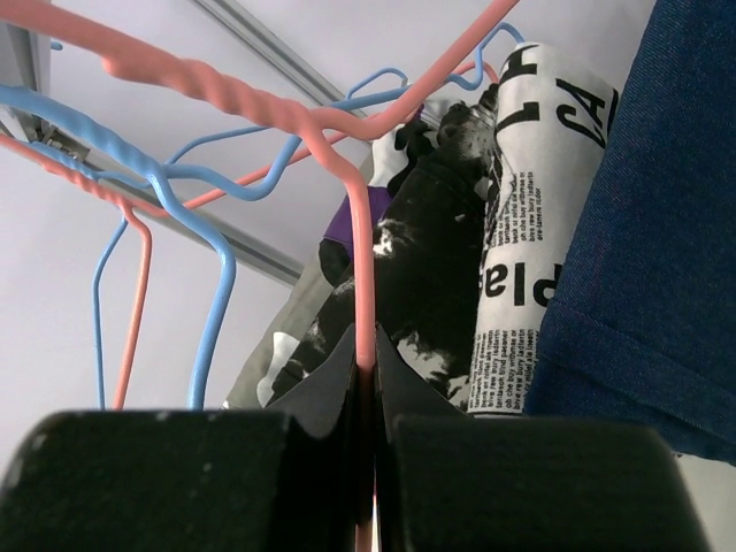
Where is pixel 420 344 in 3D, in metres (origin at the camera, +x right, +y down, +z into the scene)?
(0.029, 0.040, 0.275)

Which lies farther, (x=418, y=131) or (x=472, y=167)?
(x=418, y=131)

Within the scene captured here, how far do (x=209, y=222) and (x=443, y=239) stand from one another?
0.40m

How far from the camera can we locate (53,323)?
560 mm

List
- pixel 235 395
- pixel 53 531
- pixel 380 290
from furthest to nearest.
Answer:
1. pixel 235 395
2. pixel 380 290
3. pixel 53 531

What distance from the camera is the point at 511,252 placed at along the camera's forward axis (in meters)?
0.20

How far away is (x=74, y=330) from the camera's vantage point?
22.64 inches

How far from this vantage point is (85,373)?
59.4 centimetres

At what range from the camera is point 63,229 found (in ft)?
1.78

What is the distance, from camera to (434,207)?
0.870 ft

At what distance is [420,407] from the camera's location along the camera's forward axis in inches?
3.22

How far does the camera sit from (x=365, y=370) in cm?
10.7

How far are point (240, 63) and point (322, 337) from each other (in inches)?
21.40

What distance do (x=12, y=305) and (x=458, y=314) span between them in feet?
1.79

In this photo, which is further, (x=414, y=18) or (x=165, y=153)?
(x=165, y=153)

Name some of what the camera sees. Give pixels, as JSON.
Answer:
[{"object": "pink hanger", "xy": [363, 252]}]

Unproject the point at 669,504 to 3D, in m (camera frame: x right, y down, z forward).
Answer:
(0.021, 0.016, 0.031)

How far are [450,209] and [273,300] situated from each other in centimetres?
51.1
